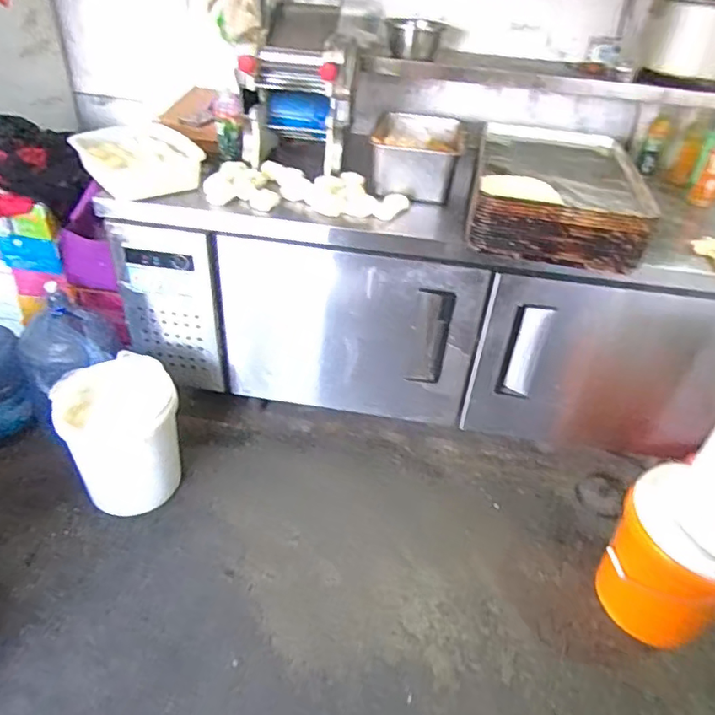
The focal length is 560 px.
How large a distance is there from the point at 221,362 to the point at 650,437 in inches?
56.39

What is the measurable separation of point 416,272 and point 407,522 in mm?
741

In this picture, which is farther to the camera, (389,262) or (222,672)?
(389,262)

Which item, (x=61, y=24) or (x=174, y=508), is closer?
(x=174, y=508)

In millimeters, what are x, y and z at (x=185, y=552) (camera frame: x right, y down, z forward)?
(-479, 542, 1554)

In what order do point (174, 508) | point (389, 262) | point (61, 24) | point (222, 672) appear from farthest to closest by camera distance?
point (61, 24)
point (174, 508)
point (389, 262)
point (222, 672)

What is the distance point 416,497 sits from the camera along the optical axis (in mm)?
1750

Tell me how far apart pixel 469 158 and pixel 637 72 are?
22.22 inches

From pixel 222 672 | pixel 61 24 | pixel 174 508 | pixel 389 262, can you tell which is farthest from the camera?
pixel 61 24

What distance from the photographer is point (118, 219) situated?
5.152 ft

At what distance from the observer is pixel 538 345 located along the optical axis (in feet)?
5.228

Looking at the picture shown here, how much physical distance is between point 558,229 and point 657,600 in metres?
0.933

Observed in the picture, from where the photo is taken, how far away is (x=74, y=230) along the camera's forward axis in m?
1.718

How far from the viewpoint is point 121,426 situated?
1528 mm

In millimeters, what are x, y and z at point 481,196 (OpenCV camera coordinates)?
(292, -379, 1314)

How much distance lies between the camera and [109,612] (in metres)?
1.361

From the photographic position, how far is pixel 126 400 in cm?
152.8

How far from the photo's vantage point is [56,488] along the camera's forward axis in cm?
167.3

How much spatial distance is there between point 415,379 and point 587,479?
719 mm

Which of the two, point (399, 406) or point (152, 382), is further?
point (399, 406)

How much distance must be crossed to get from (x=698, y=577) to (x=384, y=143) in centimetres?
131.4

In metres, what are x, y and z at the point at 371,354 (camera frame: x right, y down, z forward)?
(0.041, -0.009, 1.658)

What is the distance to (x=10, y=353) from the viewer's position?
1706 millimetres
